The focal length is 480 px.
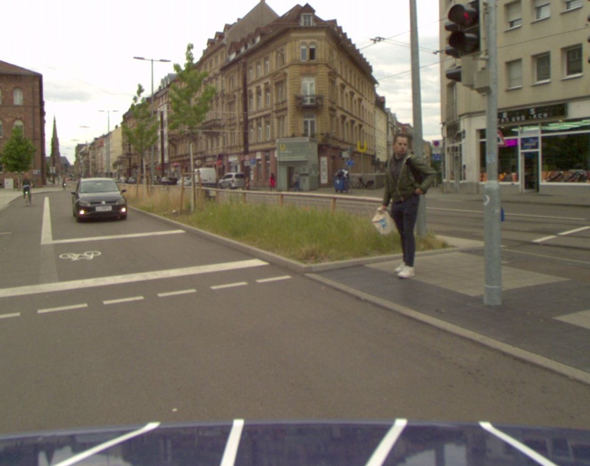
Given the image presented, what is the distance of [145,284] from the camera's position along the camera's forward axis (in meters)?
7.15

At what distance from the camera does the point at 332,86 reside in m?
48.5

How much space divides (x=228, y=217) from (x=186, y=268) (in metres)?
3.83

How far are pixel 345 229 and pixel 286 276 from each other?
2.23m

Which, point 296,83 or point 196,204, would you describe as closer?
point 196,204

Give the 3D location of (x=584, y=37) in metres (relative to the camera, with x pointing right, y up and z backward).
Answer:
(12.46, 8.62, -21.81)

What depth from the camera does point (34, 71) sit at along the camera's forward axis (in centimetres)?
6408

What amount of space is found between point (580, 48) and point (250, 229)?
19.7m

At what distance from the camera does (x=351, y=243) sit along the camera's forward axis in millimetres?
8637

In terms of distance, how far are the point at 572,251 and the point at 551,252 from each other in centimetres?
39

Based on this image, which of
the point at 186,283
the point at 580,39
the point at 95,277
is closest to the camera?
the point at 186,283

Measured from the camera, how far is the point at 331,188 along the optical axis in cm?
4397

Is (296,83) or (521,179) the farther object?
(296,83)

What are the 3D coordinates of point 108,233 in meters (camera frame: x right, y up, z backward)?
(-5.29, -0.02, -13.05)

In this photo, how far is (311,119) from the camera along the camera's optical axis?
46.0 m

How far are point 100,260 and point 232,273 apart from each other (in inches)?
121

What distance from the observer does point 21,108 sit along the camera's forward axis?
2513 inches

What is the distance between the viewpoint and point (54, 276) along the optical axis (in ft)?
25.7

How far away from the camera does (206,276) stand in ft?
25.1

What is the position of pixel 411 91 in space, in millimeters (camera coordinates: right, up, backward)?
(1941, 2452, -8320)

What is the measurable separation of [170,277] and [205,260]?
1.45 m

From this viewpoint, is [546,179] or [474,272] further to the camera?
[546,179]

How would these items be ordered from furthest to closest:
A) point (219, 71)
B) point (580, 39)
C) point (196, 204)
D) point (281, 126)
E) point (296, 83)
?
1. point (219, 71)
2. point (281, 126)
3. point (296, 83)
4. point (580, 39)
5. point (196, 204)
